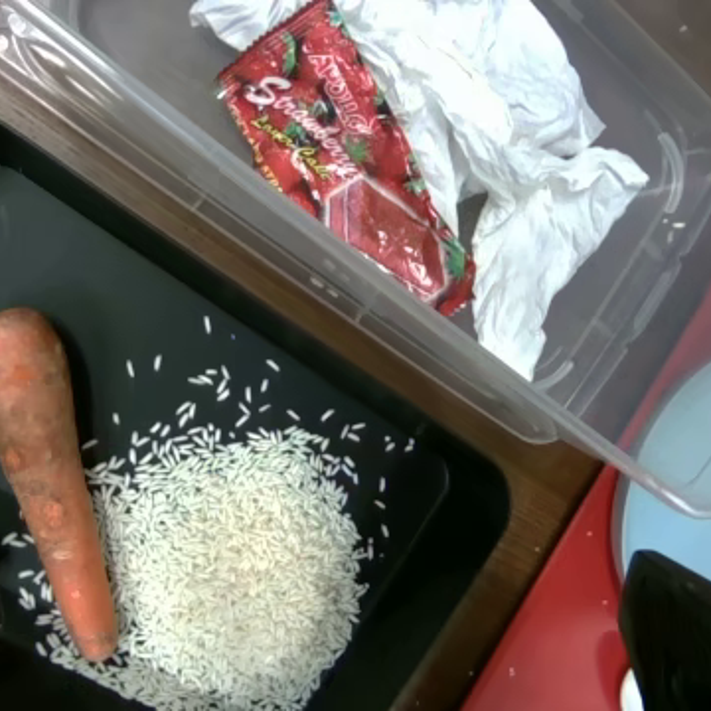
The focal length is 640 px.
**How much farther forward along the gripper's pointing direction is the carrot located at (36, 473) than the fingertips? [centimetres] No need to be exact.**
Estimated 12 cm.

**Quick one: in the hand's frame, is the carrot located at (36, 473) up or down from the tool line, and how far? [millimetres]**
Move 71 mm down.

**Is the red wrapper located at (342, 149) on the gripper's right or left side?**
That's right.

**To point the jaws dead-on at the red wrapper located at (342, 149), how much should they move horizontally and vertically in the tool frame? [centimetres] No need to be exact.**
Shift 1 cm right and 3 cm up.

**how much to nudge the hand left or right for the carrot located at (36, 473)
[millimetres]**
103 mm left.

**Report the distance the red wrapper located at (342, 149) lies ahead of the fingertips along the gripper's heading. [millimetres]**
199 mm forward.

